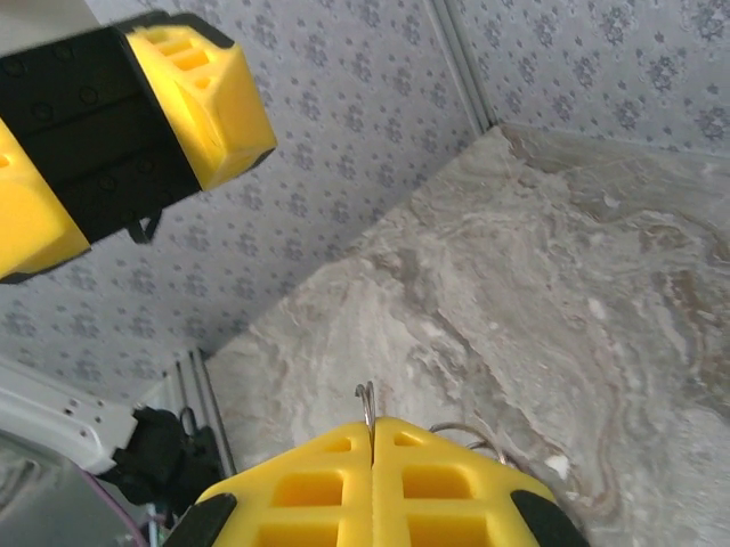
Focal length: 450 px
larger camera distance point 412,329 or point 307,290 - point 307,290
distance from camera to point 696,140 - 58 cm
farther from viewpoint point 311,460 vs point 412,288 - point 412,288
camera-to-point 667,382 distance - 40 cm
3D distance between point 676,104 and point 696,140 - 6 cm
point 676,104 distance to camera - 57 cm
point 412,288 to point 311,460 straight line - 59 cm
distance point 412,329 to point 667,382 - 29 cm
